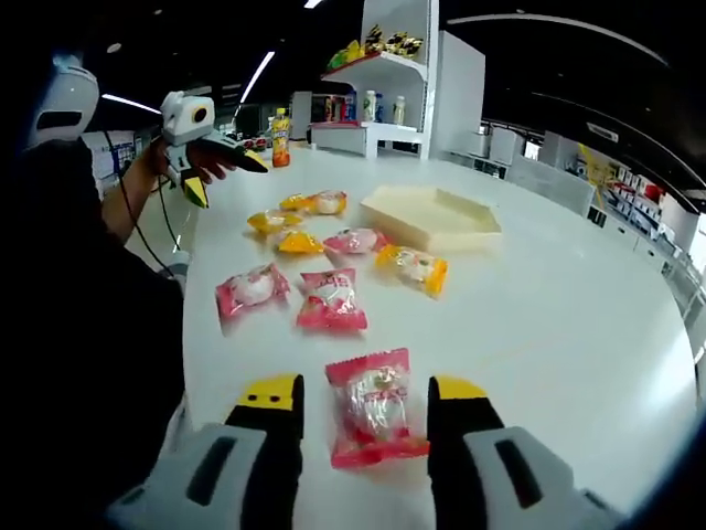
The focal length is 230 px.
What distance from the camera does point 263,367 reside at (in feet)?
0.433

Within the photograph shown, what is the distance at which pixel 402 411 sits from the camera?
100 mm

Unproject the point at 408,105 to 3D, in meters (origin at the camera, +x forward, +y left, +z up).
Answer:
(1.012, -0.246, 0.867)

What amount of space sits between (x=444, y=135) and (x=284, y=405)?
304.0 cm

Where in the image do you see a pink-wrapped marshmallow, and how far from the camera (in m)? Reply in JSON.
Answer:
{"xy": [377, 406], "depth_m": 0.100}

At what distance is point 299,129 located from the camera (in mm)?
5629

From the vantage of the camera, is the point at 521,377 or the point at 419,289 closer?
the point at 521,377

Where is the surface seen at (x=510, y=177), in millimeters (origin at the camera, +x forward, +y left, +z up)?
(961, -760, 464)

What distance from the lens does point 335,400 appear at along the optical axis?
0.390ft

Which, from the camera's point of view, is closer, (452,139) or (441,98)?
(441,98)

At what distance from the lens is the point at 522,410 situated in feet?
0.341

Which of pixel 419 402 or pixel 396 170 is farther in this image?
pixel 396 170

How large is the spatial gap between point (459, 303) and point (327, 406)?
0.469 feet

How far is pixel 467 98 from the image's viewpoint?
230.3 cm

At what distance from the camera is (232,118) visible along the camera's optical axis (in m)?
4.248

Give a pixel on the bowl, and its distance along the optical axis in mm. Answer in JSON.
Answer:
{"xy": [432, 215], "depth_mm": 364}

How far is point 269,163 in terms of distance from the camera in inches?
31.87

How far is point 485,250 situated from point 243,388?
0.314 m

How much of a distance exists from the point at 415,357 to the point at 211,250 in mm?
266
